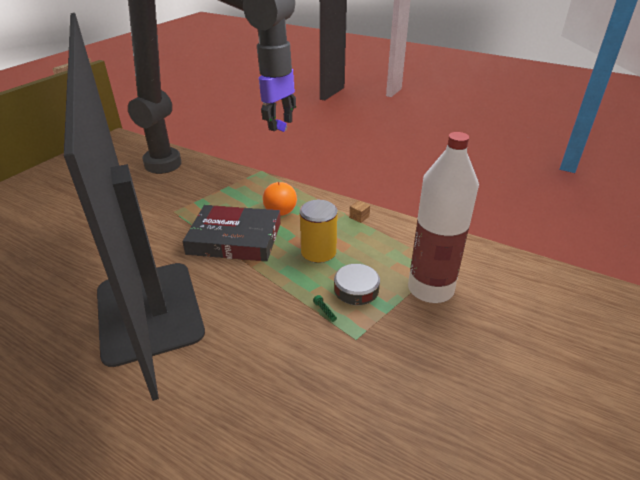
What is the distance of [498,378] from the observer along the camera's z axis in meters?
0.754

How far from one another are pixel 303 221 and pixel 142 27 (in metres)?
0.575

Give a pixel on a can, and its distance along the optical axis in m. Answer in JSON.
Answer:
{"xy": [318, 231], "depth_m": 0.924}

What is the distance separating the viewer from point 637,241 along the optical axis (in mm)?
2409

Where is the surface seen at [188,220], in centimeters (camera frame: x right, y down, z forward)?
(-30.1, -4.5, 109.9)

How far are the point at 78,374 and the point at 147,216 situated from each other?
0.443 meters

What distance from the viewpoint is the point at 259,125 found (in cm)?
353.6

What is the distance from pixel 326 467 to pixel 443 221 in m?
0.407

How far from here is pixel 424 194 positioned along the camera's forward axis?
0.781 metres

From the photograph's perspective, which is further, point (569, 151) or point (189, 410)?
point (569, 151)

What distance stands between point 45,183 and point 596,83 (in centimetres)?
272.8

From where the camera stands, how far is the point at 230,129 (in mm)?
3483

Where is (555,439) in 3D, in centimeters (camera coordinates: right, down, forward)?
(33.0, 27.9, 67.2)

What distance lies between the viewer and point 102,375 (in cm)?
76.1

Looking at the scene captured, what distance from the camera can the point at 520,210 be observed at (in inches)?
103.68

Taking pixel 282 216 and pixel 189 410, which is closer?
pixel 189 410

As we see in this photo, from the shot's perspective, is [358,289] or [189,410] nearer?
[189,410]

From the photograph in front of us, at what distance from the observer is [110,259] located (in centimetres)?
46.7
